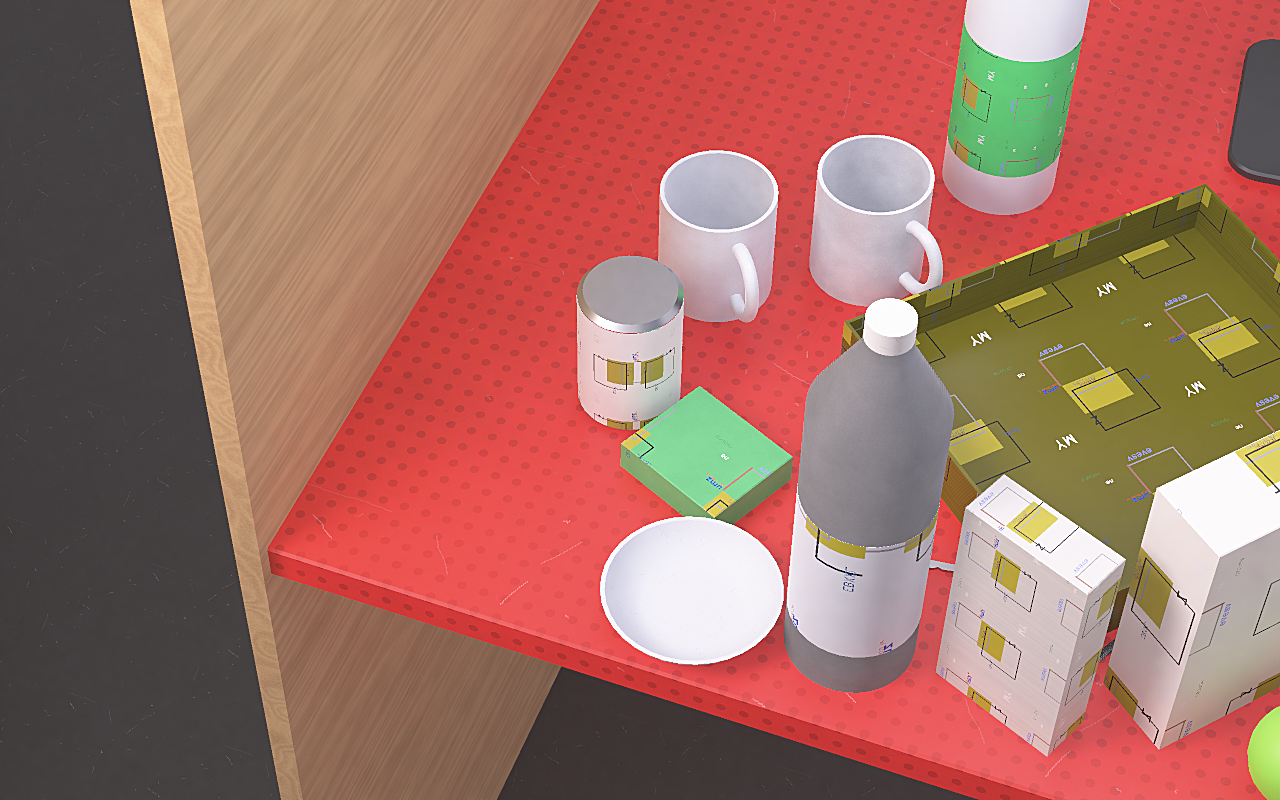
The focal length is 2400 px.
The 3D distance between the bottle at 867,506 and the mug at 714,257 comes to 36 centimetres.
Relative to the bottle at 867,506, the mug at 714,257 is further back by 31 centimetres.
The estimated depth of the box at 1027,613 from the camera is 146 centimetres.
